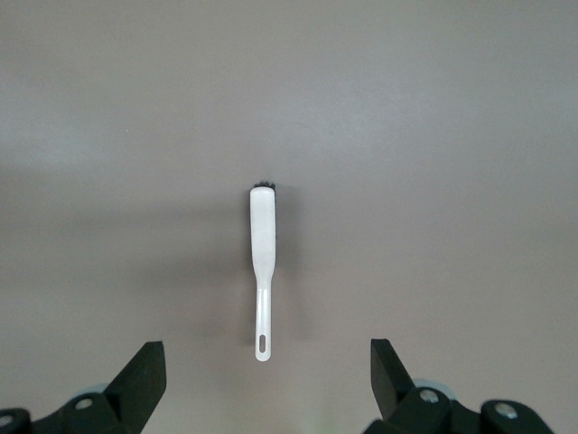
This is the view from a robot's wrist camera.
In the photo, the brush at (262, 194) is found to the left of the gripper.
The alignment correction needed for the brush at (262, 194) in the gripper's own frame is 3.1 centimetres left and 5.1 centimetres up.
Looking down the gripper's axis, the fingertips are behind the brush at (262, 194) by 39.6 centimetres.
